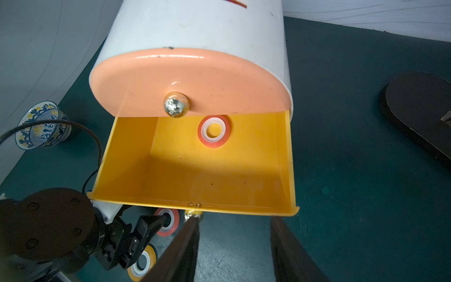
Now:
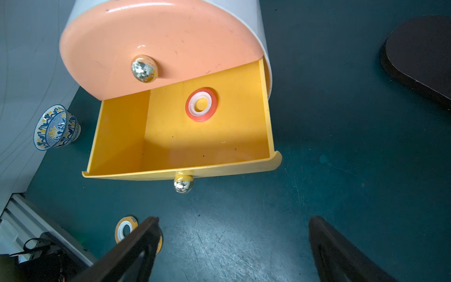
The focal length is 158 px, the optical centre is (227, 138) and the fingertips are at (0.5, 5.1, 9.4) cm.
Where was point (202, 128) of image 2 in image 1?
[212, 155]
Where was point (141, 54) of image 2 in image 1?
[177, 91]
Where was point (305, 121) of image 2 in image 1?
[310, 151]
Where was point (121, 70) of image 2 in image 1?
[150, 100]
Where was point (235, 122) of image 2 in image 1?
[247, 154]
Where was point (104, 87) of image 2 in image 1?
[125, 109]
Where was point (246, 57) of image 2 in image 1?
[275, 107]
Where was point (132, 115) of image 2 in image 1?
[142, 130]
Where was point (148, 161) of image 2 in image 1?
[152, 179]
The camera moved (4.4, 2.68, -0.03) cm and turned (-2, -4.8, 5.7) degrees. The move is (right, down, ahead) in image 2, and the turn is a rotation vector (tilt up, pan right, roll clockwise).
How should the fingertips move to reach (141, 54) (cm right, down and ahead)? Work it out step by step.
In image 1: (177, 91)
Lens distortion: small
Corrected for the turn = (177, 91) rotated by (2, 4.8, -5.7) degrees = (186, 91)
Parallax in x = 186 - 141 = 45 px
Pixels from centre = 186 - 227 = -41 px
Depth = (focal length * move right - pixels from centre * move ahead) / parallax = (158 * 4.4 - (-41) * (-0.03)) / 45 = (695.2 - 1.23) / 45 = 693.97 / 45 = 15.4 cm
Right of the camera: about -8.4 cm
Down from the camera: about -7.7 cm
From the fingertips = (right, down, depth) - fingertips = (-8.4, -7.7, 15.4) - (0.5, 5.1, 9.4) = (-8.9, -12.8, 6.0) cm
Between the fingers? no
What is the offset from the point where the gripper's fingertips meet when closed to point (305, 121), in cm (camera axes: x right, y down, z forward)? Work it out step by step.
In image 1: (310, 151)
Lens distortion: small
Corrected for the turn = (310, 151) rotated by (2, 4.8, -5.7) degrees = (328, 137)
Parallax in x = 328 - 305 = 23 px
Pixels from centre = 328 - 227 = 101 px
Depth = (focal length * move right - pixels from centre * move ahead) / parallax = (158 * 4.4 - 101 * (-0.03)) / 23 = (695.2 - (-3.03)) / 23 = 698.23 / 23 = 30.4 cm
Right of the camera: about 14.8 cm
Down from the camera: about -3.1 cm
From the fingertips = (right, down, depth) - fingertips = (14.8, -3.1, 30.4) - (0.5, 5.1, 9.4) = (14.3, -8.2, 21.0) cm
Between the fingers? no
